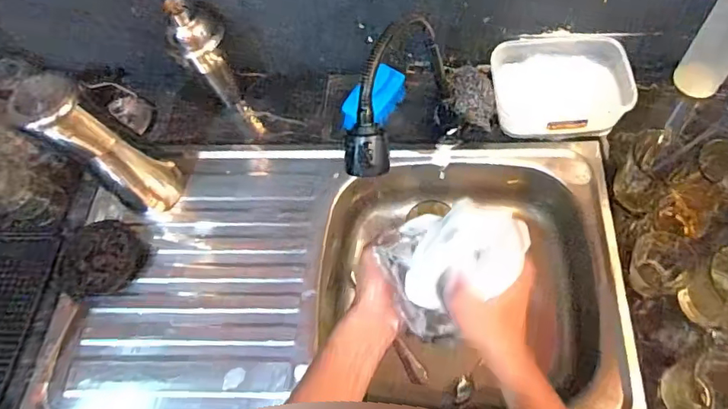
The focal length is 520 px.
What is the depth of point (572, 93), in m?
0.750
